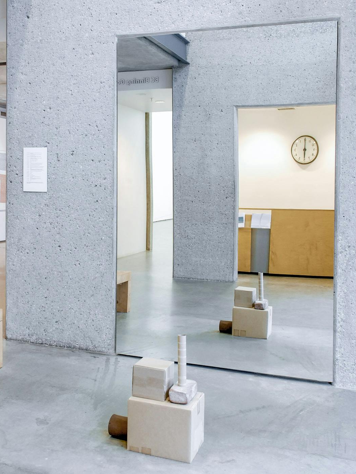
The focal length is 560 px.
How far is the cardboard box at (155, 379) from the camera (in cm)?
282.6
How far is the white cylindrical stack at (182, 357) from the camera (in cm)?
278.5
